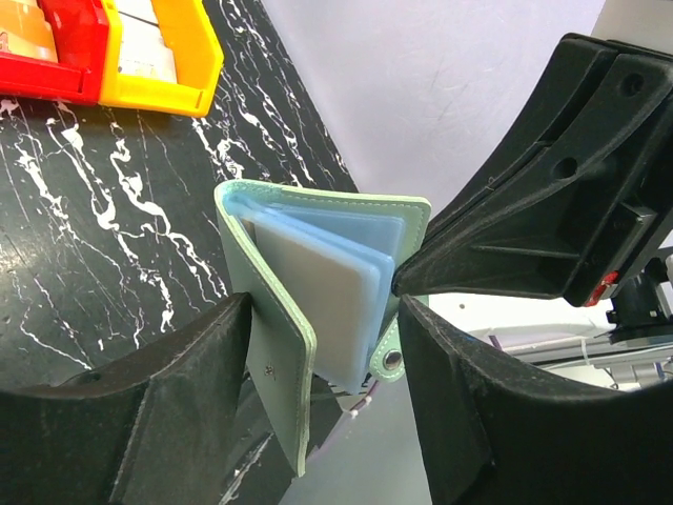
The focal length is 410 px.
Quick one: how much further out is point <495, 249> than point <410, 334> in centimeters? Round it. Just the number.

5

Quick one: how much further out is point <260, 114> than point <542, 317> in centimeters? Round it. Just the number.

14

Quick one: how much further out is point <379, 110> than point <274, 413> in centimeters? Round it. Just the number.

52

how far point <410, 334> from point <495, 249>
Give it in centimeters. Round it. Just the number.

7

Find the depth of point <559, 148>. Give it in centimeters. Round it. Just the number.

16

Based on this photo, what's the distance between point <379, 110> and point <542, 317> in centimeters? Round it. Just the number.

41

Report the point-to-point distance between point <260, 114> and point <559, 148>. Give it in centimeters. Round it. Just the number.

48

